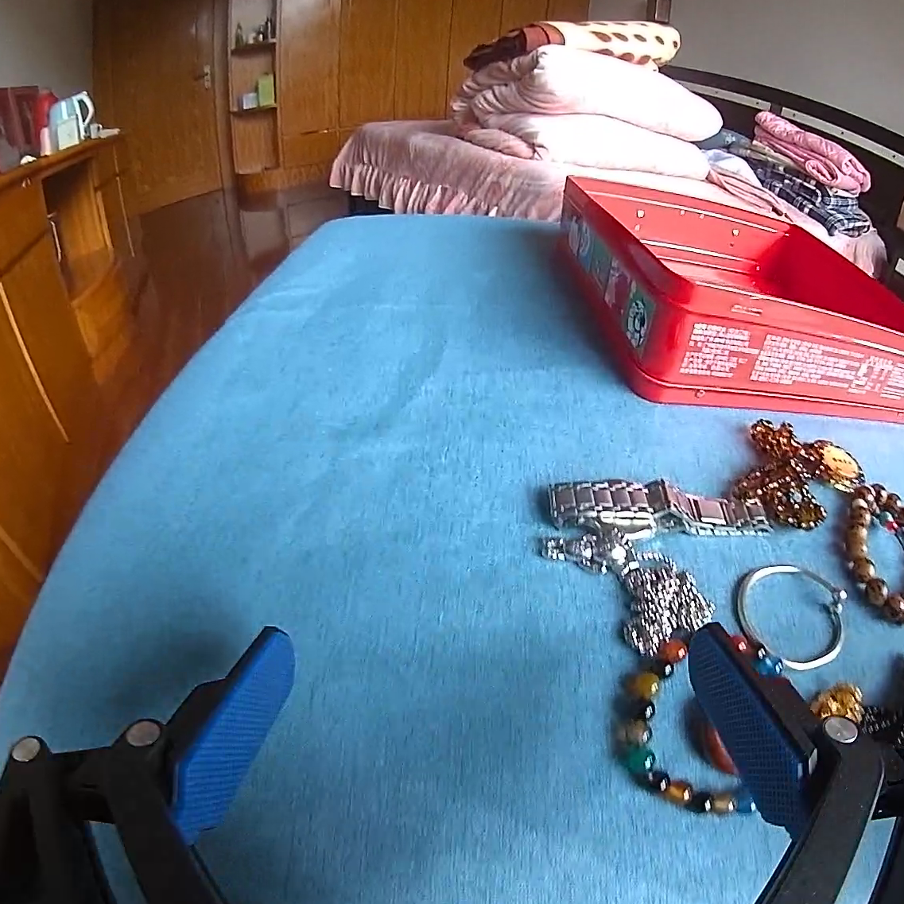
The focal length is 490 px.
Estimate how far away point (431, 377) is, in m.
0.236
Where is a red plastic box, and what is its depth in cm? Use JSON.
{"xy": [719, 304], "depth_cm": 19.3}
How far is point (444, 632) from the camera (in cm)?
14.6
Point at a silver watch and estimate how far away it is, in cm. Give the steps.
Position in the image: (631, 508)
Edges: (659, 479), (659, 531)
Span in the image = 531 - 479 = 52 px
Real span: about 2.0 cm
Depth = focal length * real span / span in the image = 490 * 2.0 / 52 = 18.8 cm
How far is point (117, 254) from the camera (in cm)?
128.4
